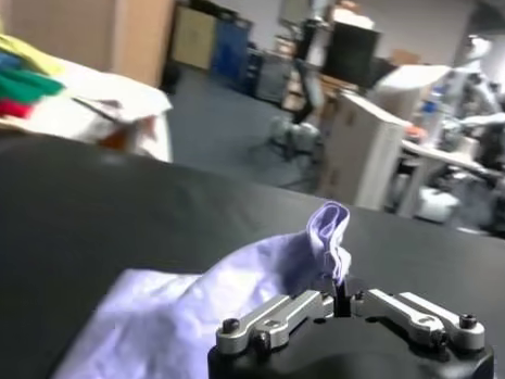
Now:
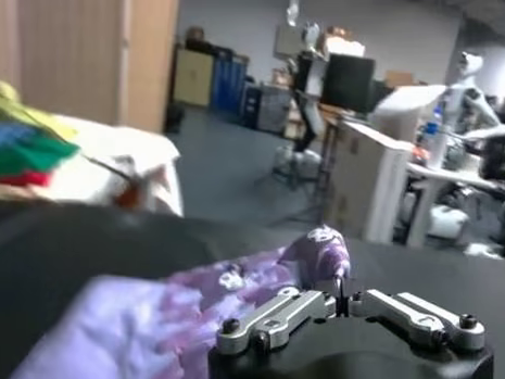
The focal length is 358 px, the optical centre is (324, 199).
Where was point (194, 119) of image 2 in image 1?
[192, 82]
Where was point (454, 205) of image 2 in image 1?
[444, 189]
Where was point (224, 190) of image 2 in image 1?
[217, 155]
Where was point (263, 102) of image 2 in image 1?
[263, 70]
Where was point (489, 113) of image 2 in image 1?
[489, 100]
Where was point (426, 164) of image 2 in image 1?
[420, 142]
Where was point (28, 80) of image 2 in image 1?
[17, 18]
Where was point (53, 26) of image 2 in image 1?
out of view
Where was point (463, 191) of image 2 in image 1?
[454, 175]
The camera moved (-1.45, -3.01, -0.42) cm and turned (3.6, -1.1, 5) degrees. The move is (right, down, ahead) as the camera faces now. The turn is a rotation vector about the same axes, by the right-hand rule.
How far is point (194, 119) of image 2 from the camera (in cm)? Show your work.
In image 1: (192, 82)
Lens distortion: small
With the camera's turn undone = (192, 82) rotated by (-3.6, 1.1, -5) degrees = (193, 118)
Shift in x = 193 - 194 = -1 px, too small to triangulate
Depth by eye ≈ 589.4 cm
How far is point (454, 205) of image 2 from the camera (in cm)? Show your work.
In image 1: (444, 189)
Lens distortion: small
With the camera's turn undone = (444, 189) rotated by (-3.6, 1.1, -5) degrees = (451, 201)
Shift in y = 201 - 205 = -4 px, too small to triangulate
Depth by eye ≈ 236.9 cm
